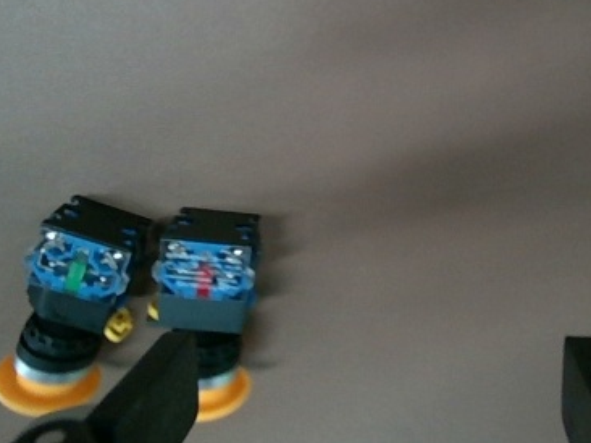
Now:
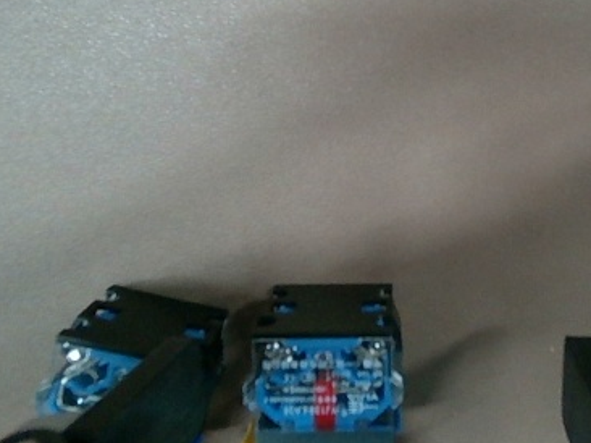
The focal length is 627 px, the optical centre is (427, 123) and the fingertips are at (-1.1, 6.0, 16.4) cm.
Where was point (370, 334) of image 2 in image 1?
[237, 243]
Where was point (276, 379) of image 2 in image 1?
[174, 264]
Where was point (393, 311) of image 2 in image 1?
[256, 231]
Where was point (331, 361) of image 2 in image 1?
[210, 257]
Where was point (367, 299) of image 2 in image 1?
[239, 223]
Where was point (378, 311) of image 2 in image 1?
[245, 230]
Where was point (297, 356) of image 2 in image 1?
[189, 252]
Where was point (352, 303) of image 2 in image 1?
[229, 224]
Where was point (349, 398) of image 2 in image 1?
[219, 281]
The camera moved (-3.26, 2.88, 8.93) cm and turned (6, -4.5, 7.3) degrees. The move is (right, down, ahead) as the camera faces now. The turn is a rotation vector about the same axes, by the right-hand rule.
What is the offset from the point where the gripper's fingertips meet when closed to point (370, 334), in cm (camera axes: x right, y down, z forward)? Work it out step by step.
Match in image 1: (237, 243)
Lens distortion: small
Without the rotation = (237, 243) rotated by (-6, 4.5, -7.3) degrees = (306, 330)
Disparity in x = 306 - 370 = -64 px
Pixels from centre = 306 - 427 = -121 px
Depth = (focal length * move right - pixels from centre * move ahead) / disparity = (627 * (-3.26) - (-121) * 8.93) / (-64) = (-2044.02 - (-1080.53)) / (-64) = -963.49 / (-64) = 15.1 cm
Right of the camera = (x - centre x) * depth / focal length = (370 - 427) * 15.1 / 627 = -1.4 cm
Down from the camera = (y - centre y) * depth / focal length = (334 - 123) * 15.1 / 627 = 5.1 cm
From the fingertips = (right, down, depth) - fingertips = (-1.4, 5.1, 15.1) - (-1.1, 6.0, 16.4) = (-0.3, -0.9, -1.3) cm
Between the fingers? maybe
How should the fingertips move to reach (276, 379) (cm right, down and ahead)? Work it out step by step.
Match in image 1: (174, 264)
Lens distortion: small
Without the rotation = (174, 264) rotated by (-6, 4.5, -7.3) degrees = (246, 358)
Disparity in x = 246 - 276 = -30 px
Pixels from centre = 246 - 427 = -181 px
Depth = (focal length * move right - pixels from centre * move ahead) / disparity = (627 * (-3.26) - (-181) * 8.93) / (-30) = (-2044.02 - (-1616.33)) / (-30) = -427.69 / (-30) = 14.3 cm
Right of the camera = (x - centre x) * depth / focal length = (276 - 427) * 14.3 / 627 = -3.4 cm
Down from the camera = (y - centre y) * depth / focal length = (379 - 123) * 14.3 / 627 = 5.8 cm
From the fingertips = (right, down, depth) - fingertips = (-3.4, 5.8, 14.3) - (-1.1, 6.0, 16.4) = (-2.3, -0.2, -2.1) cm
Between the fingers? maybe
